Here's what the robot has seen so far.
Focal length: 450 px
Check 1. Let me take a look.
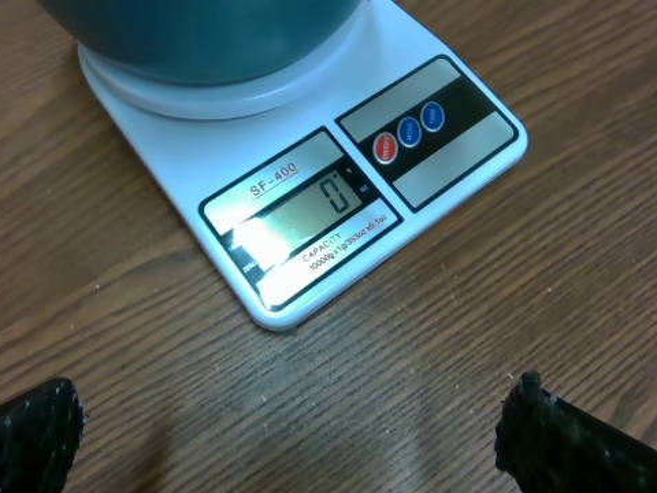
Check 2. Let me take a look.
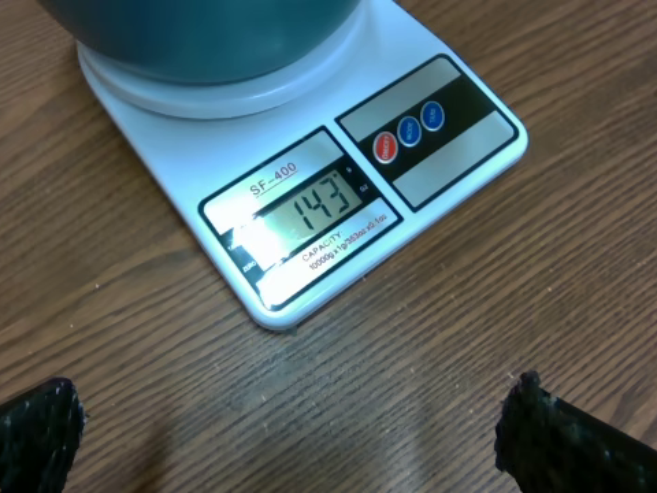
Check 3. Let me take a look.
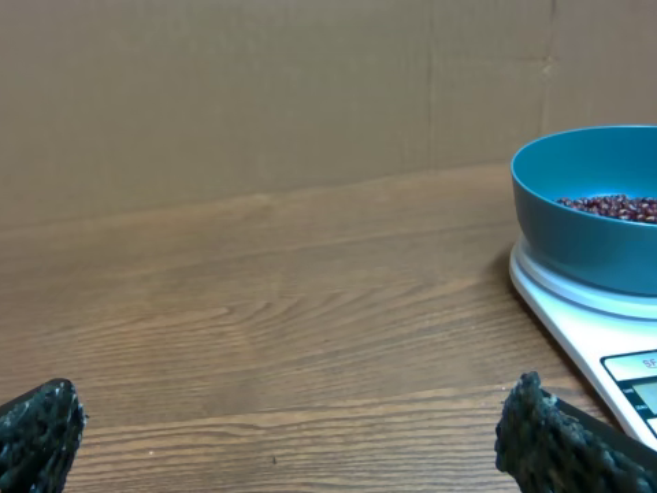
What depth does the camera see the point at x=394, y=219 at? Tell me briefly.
It's about 0.495 m away.
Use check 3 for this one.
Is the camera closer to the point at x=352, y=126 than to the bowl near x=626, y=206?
No
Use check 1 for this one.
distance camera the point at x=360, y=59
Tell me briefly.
It's 0.212 m away.
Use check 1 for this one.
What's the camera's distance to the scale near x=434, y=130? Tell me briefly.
Around 0.205 m.
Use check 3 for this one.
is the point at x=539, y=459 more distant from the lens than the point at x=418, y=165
No
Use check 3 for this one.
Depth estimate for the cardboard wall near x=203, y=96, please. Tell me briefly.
Roughly 0.545 m.
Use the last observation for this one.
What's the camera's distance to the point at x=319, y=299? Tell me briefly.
That's 0.388 m.
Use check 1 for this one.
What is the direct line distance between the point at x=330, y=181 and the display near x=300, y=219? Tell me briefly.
About 0.022 m, straight-line.
